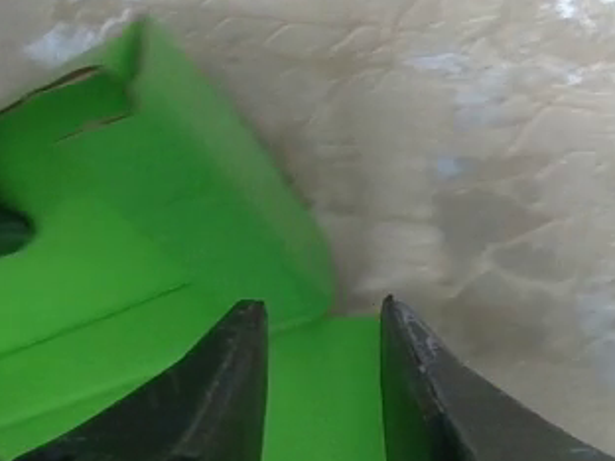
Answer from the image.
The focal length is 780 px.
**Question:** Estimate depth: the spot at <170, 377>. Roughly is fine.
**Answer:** Approximately 4 inches.

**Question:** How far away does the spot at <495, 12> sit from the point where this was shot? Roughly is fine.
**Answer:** The spot at <495, 12> sits about 7 inches away.

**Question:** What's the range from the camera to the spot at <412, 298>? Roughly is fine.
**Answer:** Estimated at 8 inches.

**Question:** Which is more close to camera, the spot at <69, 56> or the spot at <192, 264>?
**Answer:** Closer: the spot at <192, 264>

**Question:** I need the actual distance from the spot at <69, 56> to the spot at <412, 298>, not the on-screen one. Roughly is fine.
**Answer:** I get 5 inches.

